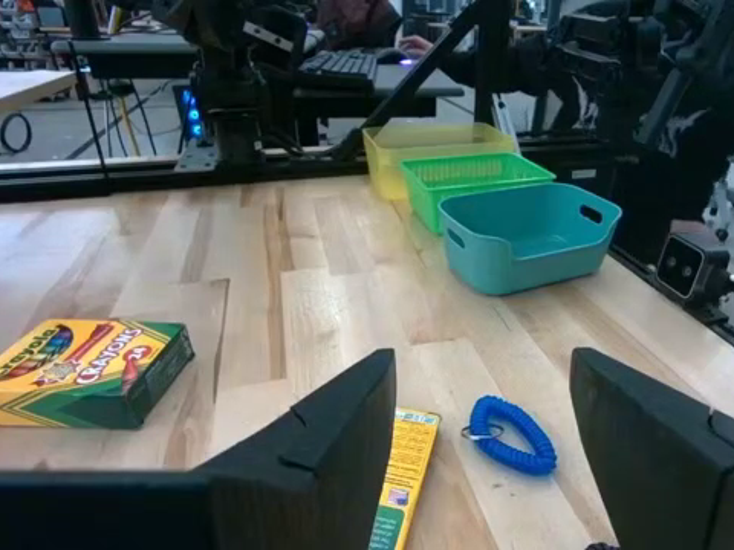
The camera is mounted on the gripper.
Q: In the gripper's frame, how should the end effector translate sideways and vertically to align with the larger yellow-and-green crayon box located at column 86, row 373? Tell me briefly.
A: Move 21.9 cm to the left and 9.5 cm down.
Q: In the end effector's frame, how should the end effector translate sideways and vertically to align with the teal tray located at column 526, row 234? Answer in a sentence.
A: The gripper should go 7.5 cm to the right and 7.4 cm down.
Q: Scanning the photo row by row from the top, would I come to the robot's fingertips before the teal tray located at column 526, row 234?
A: No.
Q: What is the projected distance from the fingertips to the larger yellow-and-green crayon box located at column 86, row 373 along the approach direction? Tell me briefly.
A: 15.4 cm in the pointing direction.
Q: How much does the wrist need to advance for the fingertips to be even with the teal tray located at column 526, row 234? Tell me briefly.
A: Close to 39.3 cm.
